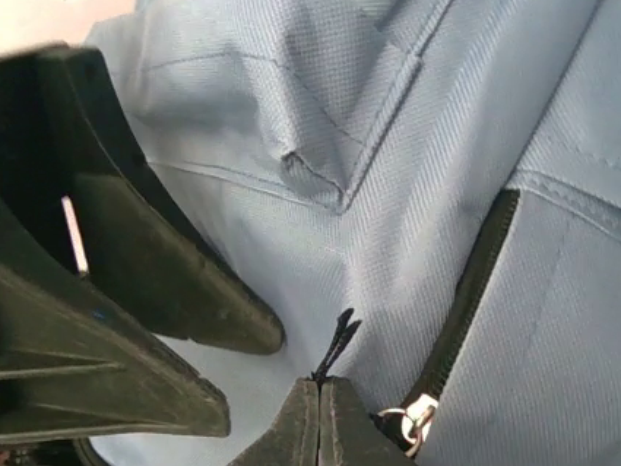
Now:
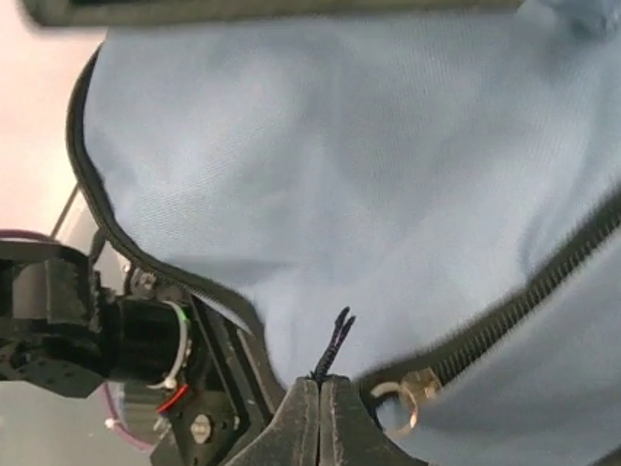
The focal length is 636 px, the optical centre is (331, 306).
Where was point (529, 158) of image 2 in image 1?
hidden
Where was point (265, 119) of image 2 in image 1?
hidden
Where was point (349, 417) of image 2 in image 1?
on the gripper
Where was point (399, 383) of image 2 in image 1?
out of view
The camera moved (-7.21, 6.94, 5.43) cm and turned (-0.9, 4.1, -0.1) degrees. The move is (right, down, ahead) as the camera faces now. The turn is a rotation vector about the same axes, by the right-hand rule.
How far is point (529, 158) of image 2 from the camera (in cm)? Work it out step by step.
Same point in image 1: hidden, so can't triangulate
Depth: about 16.2 cm
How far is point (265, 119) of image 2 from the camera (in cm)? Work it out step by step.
Same point in image 1: hidden, so can't triangulate
Depth: about 22.8 cm
